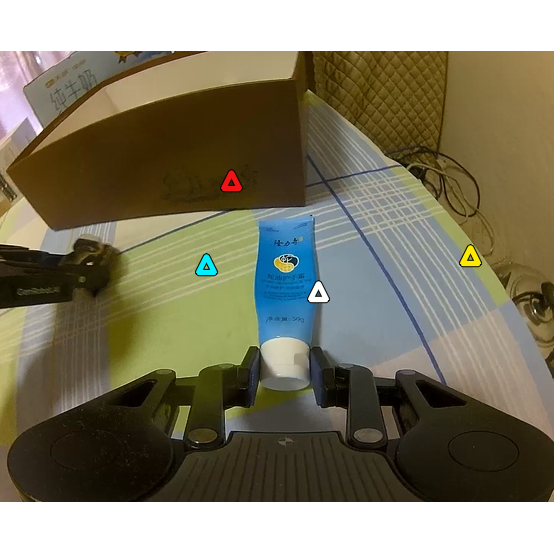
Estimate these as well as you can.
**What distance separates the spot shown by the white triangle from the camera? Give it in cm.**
19.8 centimeters

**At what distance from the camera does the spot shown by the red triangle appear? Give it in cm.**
22.8 centimeters

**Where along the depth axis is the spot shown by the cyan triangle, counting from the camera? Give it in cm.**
22.8 centimeters

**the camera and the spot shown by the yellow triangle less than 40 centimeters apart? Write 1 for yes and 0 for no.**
1

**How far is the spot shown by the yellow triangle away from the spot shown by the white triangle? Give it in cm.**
13.5 centimeters

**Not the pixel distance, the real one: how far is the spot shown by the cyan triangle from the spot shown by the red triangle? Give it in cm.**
7.3 centimeters

